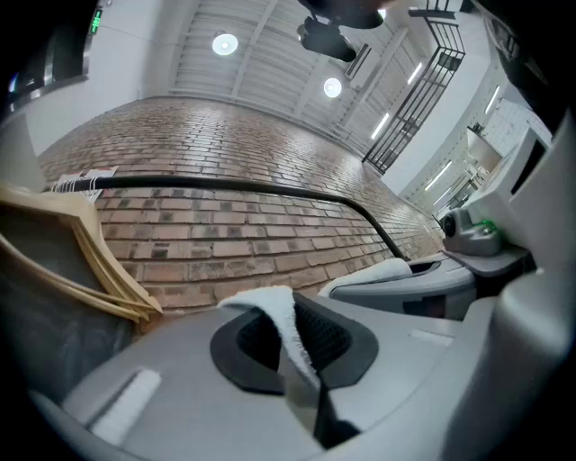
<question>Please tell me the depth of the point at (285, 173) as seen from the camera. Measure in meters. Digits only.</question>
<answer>0.84</answer>
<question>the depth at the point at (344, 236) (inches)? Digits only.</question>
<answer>26</answer>
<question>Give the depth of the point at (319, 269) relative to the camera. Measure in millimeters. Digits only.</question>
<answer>472</answer>
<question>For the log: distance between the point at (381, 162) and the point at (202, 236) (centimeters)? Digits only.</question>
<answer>449</answer>
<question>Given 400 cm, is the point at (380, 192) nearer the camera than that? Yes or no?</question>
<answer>yes</answer>
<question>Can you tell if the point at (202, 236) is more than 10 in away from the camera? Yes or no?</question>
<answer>yes</answer>
